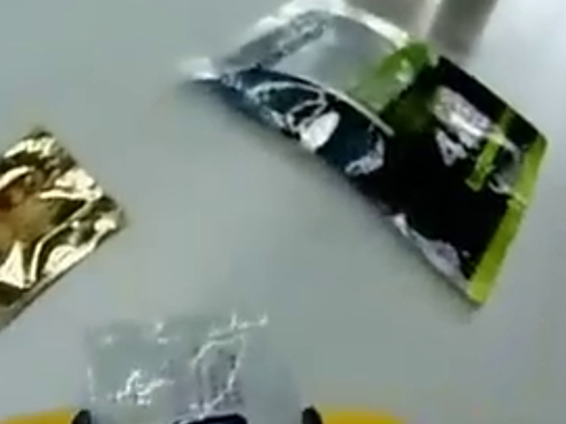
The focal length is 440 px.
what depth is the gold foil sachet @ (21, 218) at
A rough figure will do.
14 cm
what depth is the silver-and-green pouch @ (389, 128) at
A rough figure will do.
19 cm
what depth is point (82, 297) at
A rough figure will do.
13 cm
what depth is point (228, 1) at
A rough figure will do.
23 cm
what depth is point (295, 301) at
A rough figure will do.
14 cm
